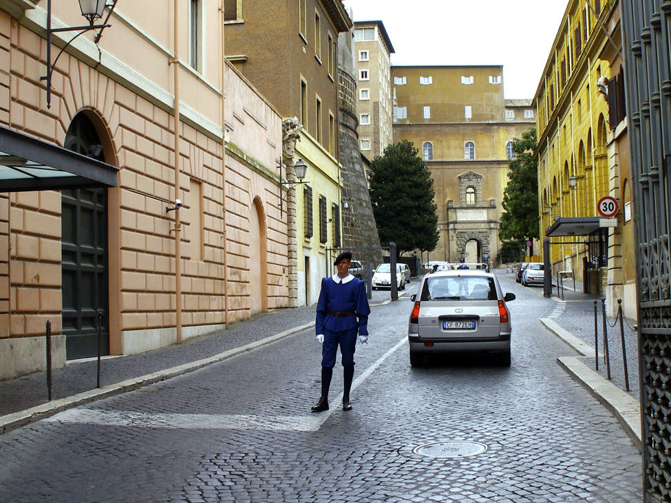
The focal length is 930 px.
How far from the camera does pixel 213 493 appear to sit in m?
6.91

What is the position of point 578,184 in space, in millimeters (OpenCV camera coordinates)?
(10300, -2855, 38997)

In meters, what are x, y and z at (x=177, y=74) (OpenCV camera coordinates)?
(-3.37, -3.81, 20.33)

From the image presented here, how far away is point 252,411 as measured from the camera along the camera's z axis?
1066 centimetres

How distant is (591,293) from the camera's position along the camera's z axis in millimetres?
38051

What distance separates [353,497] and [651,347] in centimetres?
234

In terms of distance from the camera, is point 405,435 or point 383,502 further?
point 405,435

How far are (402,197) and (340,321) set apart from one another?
68102 mm

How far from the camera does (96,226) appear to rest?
17.0m

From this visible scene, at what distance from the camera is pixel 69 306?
16041 millimetres

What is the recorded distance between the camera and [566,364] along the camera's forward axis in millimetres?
13895

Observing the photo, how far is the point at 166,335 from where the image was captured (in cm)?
1958

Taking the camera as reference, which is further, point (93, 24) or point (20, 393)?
point (93, 24)

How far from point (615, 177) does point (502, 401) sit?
1670 cm

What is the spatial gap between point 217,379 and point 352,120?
37.4 m

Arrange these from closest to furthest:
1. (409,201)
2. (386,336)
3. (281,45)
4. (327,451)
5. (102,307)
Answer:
(327,451)
(102,307)
(386,336)
(281,45)
(409,201)

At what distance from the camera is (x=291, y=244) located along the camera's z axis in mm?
34475

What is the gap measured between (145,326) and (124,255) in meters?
1.66

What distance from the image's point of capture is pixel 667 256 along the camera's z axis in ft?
17.9

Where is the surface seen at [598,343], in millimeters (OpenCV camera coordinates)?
(4465, 1555, 15611)

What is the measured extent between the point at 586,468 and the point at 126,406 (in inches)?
234

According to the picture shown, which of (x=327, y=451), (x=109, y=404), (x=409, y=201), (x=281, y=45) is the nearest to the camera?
(x=327, y=451)

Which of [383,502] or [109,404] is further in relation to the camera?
[109,404]
